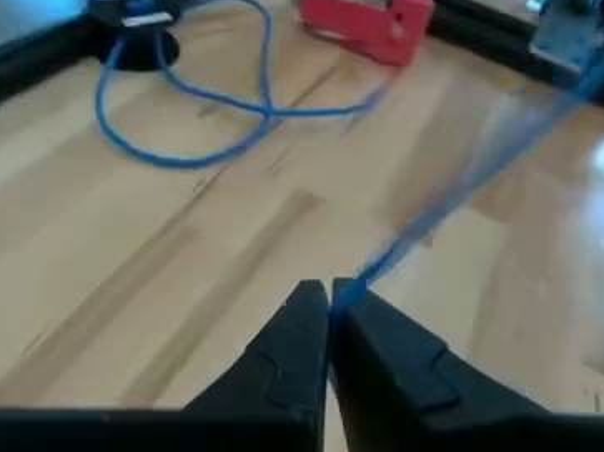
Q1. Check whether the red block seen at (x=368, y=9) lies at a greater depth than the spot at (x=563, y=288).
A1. Yes.

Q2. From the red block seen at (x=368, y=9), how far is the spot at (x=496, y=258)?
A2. About 23.8 centimeters.

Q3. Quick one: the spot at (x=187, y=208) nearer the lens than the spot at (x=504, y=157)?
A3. Yes.

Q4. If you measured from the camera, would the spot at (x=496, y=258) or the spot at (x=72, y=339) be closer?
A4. The spot at (x=72, y=339).

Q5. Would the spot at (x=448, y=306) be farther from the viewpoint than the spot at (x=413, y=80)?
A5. No.

